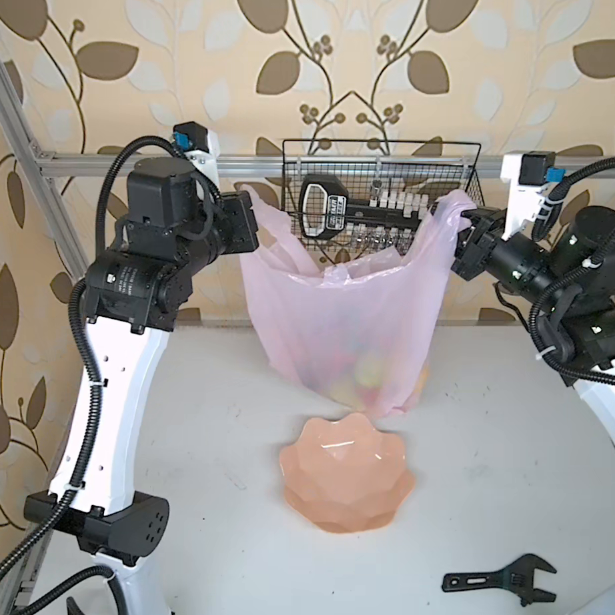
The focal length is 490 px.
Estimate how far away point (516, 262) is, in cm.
56.0
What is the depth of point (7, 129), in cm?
86.9
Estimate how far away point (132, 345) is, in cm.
44.3
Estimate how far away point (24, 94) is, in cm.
85.9
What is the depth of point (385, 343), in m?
0.754
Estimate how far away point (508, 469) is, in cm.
97.0
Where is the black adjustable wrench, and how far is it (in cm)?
(519, 574), 83.7 cm
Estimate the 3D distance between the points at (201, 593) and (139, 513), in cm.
50.6
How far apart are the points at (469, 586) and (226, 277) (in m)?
0.823
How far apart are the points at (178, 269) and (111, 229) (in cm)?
70.0
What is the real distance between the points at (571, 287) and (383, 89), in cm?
53.6
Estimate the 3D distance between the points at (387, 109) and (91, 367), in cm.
71.0
